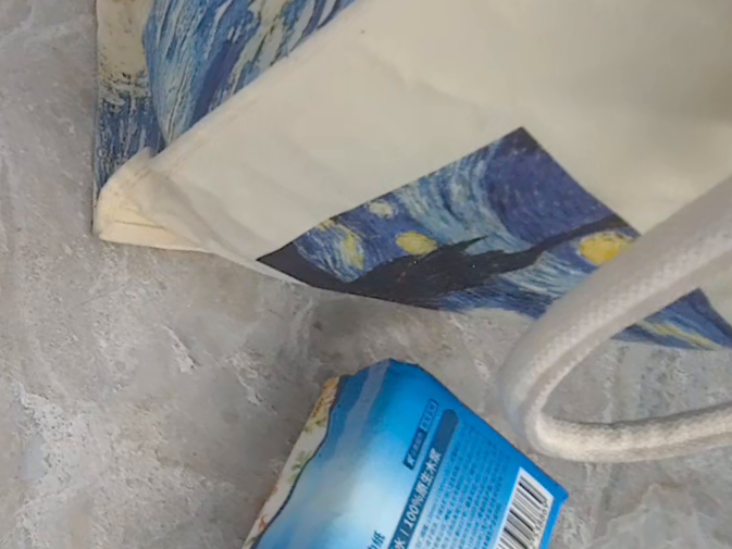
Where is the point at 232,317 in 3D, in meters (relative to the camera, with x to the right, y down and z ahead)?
(-0.067, 0.021, 0.375)

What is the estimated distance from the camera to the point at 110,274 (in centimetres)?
34.4

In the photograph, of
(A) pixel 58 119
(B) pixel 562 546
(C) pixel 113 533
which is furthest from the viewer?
(B) pixel 562 546

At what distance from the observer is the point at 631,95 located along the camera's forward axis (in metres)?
0.187

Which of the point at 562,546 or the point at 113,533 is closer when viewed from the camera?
the point at 113,533

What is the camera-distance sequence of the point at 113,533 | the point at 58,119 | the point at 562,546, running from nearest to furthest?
the point at 113,533 → the point at 58,119 → the point at 562,546

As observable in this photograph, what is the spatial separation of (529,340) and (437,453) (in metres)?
0.141

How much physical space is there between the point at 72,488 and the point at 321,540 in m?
0.108

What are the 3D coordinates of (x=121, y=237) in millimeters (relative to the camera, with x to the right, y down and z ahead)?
(-119, -17, 351)

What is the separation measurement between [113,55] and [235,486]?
0.220 meters

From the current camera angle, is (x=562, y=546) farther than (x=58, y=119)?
Yes

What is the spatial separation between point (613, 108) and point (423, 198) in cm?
5.9

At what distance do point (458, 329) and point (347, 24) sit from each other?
10.86 inches

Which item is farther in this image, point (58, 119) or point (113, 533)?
point (58, 119)

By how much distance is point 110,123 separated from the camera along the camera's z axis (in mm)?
366

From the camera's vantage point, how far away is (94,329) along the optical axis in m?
0.331

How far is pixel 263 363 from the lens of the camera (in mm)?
377

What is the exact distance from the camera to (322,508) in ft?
1.004

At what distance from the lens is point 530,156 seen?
209 millimetres

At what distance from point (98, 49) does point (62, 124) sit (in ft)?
0.164

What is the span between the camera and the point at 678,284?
0.177 meters

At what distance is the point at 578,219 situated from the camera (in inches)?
8.76

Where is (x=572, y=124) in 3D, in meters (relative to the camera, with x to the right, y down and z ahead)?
(0.043, -0.032, 0.197)
